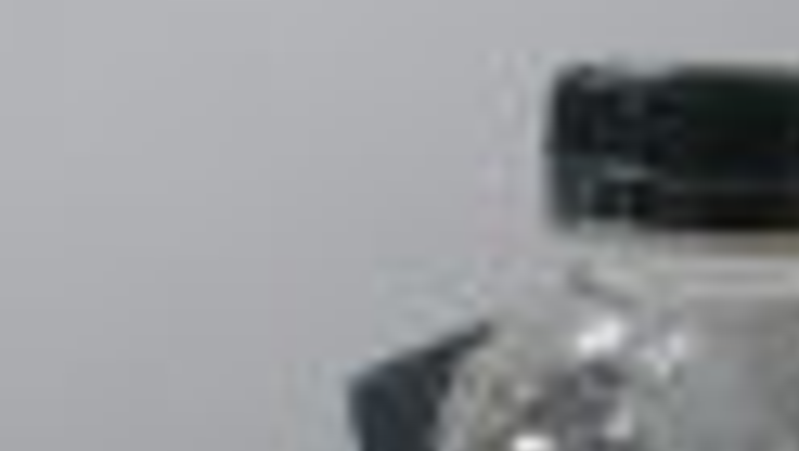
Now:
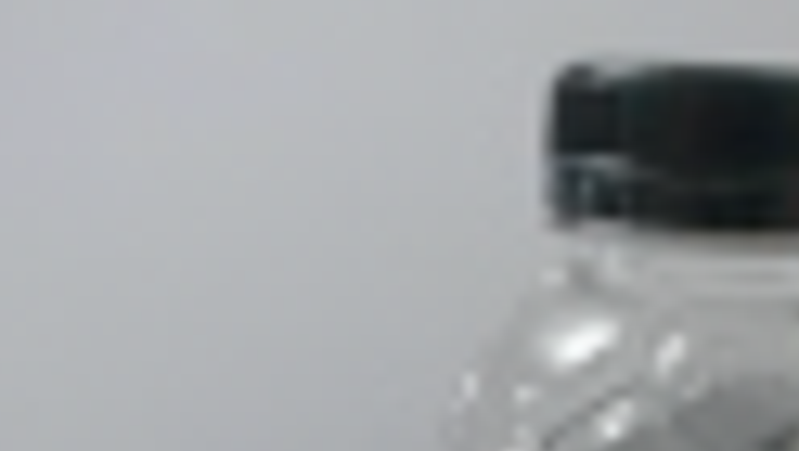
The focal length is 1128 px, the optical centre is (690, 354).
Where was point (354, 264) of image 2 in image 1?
[502, 39]
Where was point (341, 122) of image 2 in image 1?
out of view
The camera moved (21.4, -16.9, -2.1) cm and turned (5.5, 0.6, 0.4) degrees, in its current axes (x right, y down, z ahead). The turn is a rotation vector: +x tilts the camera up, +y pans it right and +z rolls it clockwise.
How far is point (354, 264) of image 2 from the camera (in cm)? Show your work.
Same point in image 1: (502, 39)
Lens distortion: too large to triangulate
Estimated depth: about 165.1 cm
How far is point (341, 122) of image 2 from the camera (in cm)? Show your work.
Same point in image 1: out of view, so can't triangulate
Estimated depth: about 162.7 cm
